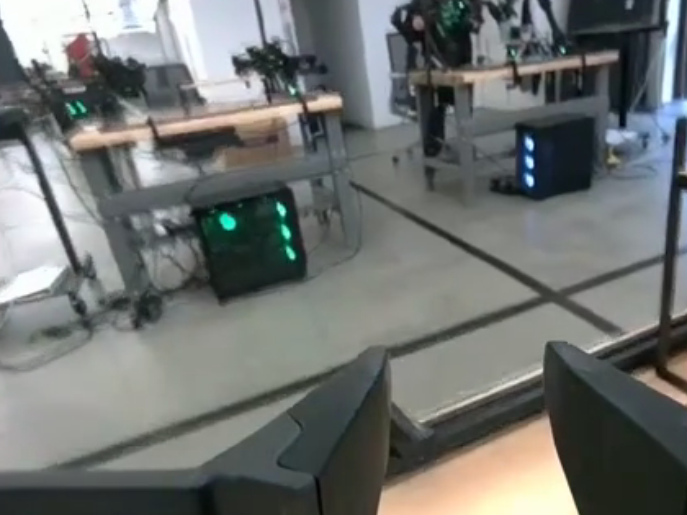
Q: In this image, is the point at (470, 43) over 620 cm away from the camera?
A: no
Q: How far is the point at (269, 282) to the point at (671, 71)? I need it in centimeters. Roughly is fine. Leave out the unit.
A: 458
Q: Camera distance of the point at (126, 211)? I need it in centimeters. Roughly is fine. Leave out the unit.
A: 241
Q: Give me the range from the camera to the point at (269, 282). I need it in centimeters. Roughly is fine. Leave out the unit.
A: 257
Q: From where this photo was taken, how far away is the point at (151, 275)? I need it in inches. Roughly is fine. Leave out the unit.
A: 106
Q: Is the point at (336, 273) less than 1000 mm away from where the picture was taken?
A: no
